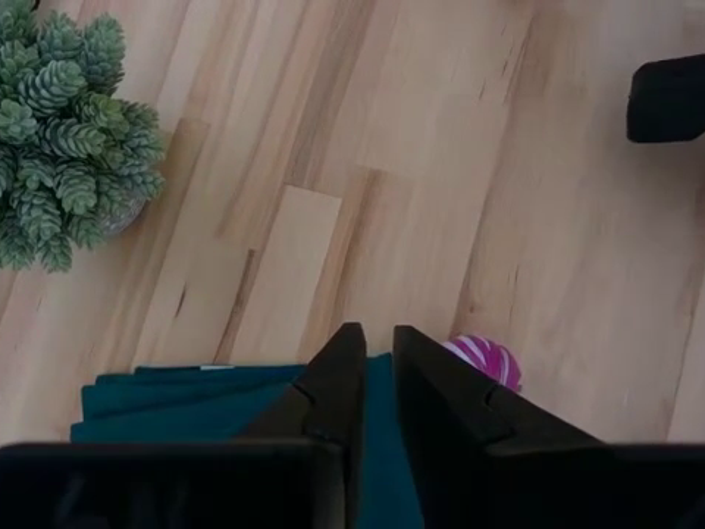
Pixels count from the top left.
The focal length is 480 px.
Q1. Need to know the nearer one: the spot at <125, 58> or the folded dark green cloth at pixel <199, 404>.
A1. folded dark green cloth at pixel <199, 404>

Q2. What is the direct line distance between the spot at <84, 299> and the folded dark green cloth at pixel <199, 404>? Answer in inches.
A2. 4.8

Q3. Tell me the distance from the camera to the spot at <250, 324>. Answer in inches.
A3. 12.8

